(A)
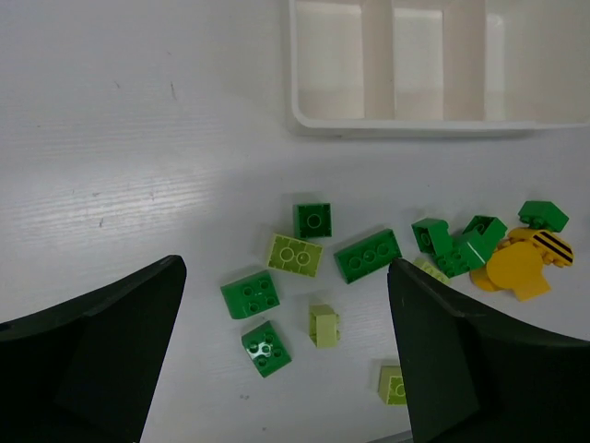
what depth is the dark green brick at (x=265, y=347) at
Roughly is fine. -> 337 mm
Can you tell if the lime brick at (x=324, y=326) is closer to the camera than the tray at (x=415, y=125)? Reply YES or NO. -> NO
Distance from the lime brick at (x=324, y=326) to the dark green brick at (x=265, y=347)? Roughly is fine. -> 58 mm
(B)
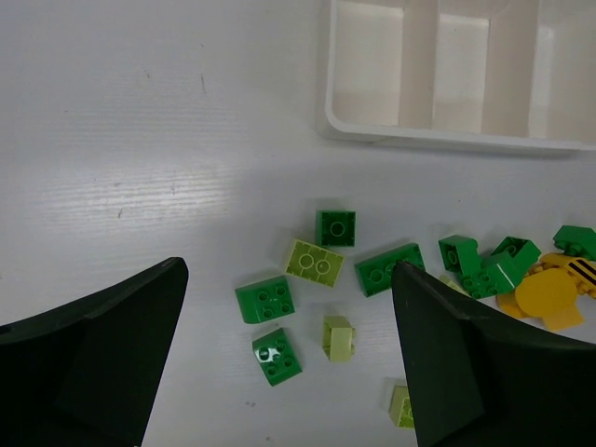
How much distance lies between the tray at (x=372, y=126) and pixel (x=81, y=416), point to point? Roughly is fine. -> 221 mm
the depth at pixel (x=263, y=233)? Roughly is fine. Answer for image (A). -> 345 mm
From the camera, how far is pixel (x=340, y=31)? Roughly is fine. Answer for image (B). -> 327 mm
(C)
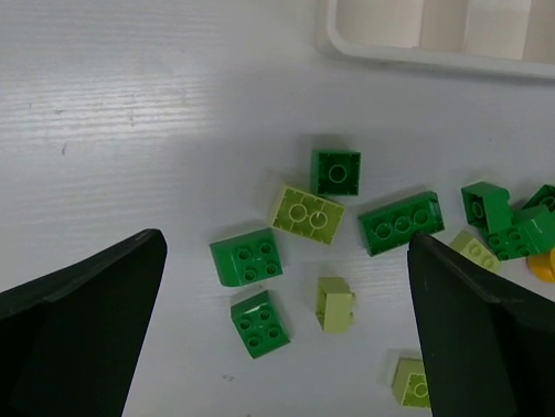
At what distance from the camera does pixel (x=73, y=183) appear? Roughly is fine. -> 304 mm
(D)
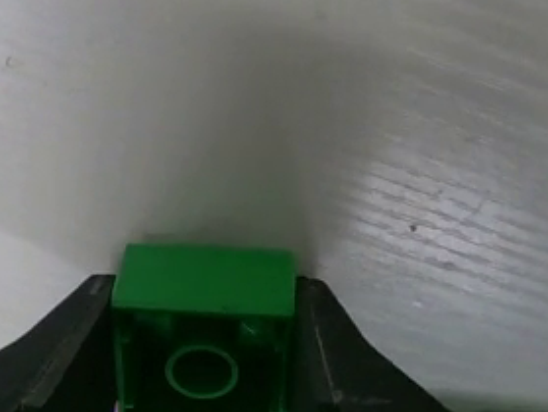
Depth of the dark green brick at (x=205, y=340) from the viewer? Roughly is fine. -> 140 mm
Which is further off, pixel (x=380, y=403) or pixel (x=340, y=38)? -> pixel (x=340, y=38)
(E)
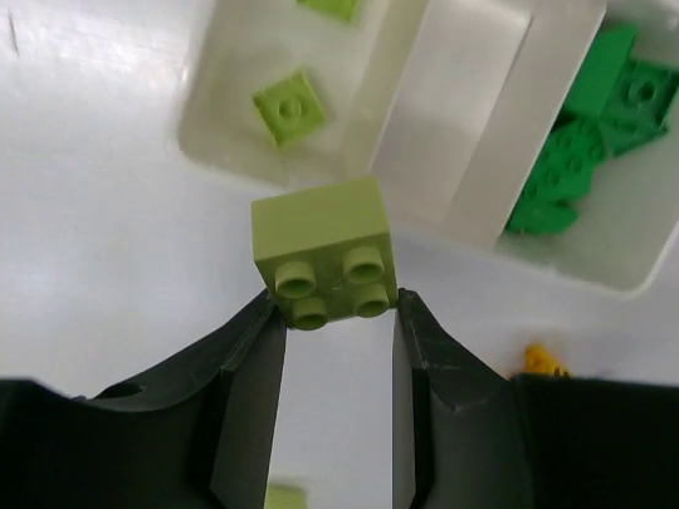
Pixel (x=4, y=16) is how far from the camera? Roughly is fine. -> 239 mm
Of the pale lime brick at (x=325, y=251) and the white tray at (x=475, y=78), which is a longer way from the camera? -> the white tray
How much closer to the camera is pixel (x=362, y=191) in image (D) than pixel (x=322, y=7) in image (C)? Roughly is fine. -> 101 mm
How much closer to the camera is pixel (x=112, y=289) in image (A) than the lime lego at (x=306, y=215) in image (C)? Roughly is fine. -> 202 mm
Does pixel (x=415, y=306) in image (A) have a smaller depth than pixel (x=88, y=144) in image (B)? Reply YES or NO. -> YES
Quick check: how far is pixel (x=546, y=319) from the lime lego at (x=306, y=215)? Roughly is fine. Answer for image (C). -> 238 mm
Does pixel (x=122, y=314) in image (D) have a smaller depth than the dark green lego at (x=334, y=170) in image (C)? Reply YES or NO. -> YES
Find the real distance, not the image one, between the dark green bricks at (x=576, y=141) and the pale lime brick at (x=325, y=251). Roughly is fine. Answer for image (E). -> 233 mm
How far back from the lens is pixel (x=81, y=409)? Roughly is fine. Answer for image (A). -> 82 mm
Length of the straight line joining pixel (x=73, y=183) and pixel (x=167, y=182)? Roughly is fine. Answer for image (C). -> 63 mm
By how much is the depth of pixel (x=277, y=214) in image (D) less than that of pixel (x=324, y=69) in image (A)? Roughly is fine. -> 197 mm
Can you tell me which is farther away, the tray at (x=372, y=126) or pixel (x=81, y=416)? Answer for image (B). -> the tray at (x=372, y=126)
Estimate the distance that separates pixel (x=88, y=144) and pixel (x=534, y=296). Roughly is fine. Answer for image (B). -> 424 mm
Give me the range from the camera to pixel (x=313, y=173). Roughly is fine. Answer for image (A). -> 350 mm
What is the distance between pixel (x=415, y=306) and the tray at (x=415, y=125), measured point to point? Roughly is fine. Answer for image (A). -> 195 mm
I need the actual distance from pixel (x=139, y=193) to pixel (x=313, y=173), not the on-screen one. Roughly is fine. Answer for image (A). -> 160 mm
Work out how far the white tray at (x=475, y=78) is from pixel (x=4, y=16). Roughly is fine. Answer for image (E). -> 254 mm
